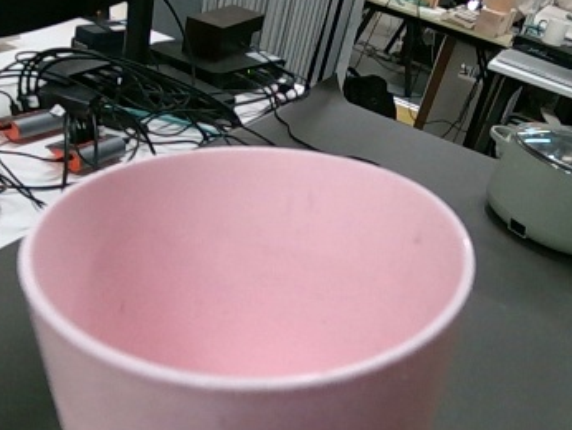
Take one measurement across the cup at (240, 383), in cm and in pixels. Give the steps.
Physical span ~ 5.4 cm
Opposite edges: (48, 383), (437, 383)
Span in pixels = 437 - 48 = 389 px
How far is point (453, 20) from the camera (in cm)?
256.1
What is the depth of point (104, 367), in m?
0.075
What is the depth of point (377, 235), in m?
0.125
